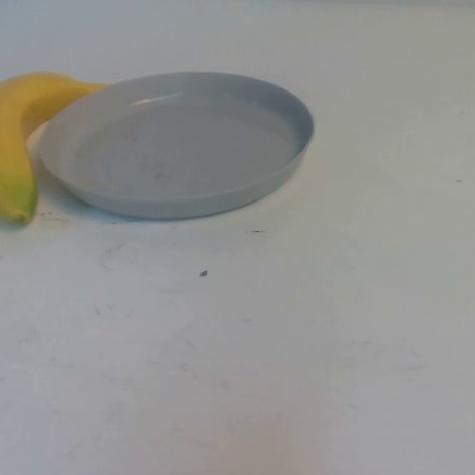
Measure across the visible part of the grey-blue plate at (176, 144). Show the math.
Real size: about 18.1 cm
Edge pixels: (42, 159), (313, 132)
Apparent size = sqrt((313 - 42)^2 + (159 - 132)^2) = 272 px
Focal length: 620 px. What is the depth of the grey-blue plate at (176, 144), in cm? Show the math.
Depth = focal length * real size / apparent size = 620 * 18.1 / 272 = 41.3 cm
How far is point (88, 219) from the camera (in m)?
0.385
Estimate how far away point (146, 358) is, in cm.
29.8
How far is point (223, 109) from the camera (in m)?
0.490
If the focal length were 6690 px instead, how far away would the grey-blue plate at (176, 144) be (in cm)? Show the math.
Depth = focal length * real size / apparent size = 6690 * 18.1 / 272 = 445.2 cm
